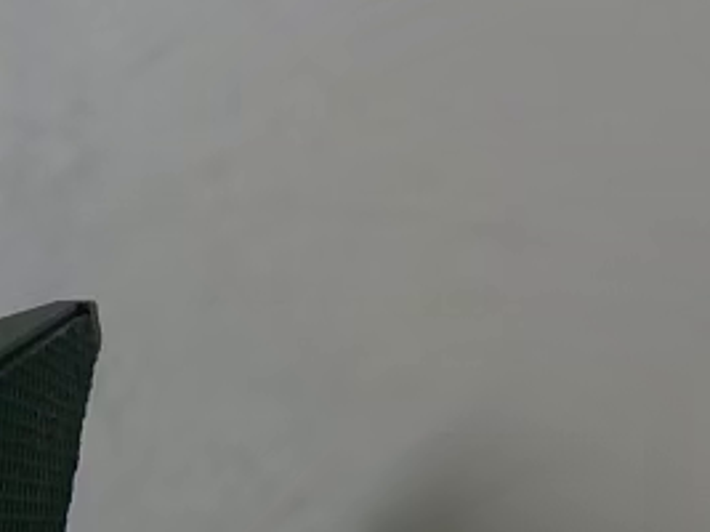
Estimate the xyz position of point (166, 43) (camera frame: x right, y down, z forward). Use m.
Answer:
(-0.032, -0.038, 0.176)

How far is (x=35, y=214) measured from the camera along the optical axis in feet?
0.522

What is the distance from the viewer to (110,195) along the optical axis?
0.159 m

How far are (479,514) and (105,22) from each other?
0.109m

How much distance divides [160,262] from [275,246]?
0.017 meters

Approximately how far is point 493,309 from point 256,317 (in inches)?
1.25

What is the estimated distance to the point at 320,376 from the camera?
0.136 metres

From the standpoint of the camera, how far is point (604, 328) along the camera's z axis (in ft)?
0.436

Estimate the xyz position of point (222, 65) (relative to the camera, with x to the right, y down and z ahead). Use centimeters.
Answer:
(-2.2, -3.3, 17.1)

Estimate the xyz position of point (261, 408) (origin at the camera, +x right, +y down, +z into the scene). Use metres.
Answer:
(-0.012, 0.018, 0.135)

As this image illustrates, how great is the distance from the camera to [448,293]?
140mm

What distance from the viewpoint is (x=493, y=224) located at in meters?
0.145

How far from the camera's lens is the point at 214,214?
154mm

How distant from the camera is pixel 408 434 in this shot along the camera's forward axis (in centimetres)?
13.0

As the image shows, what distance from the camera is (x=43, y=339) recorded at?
89mm
